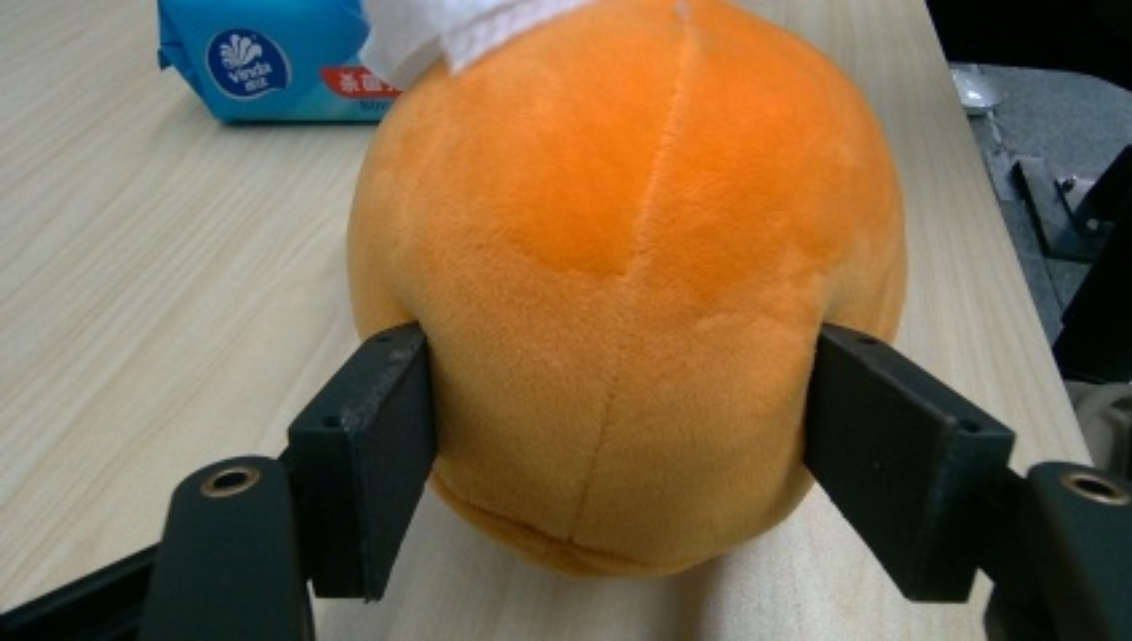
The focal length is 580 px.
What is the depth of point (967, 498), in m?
0.065
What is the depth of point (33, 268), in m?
0.219
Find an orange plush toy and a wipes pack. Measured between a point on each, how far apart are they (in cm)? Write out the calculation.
Orange plush toy: at (626, 220), depth ≈ 7.4 cm
Wipes pack: at (260, 54), depth ≈ 24.0 cm
Offset in the image plane ≈ 16.7 cm
Depth offset = 24.0 − 7.4 = 16.6 cm
Straight-line distance = √(offset in the image plane² + depth offset²) = √(16.7² + 16.6²) = 23.5 cm
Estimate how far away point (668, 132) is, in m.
0.076
